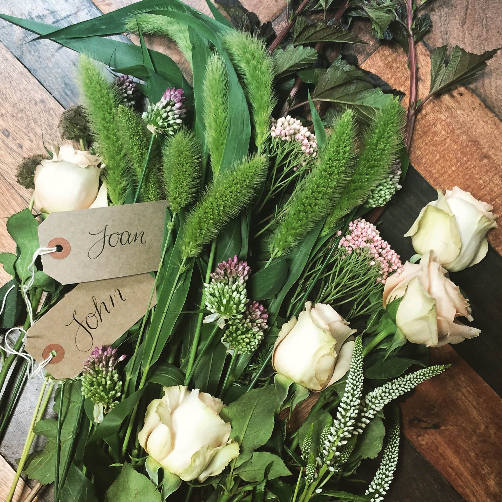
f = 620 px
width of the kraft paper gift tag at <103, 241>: 4.8 cm
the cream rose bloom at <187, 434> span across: 6.2 cm
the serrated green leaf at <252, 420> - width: 3.6 cm
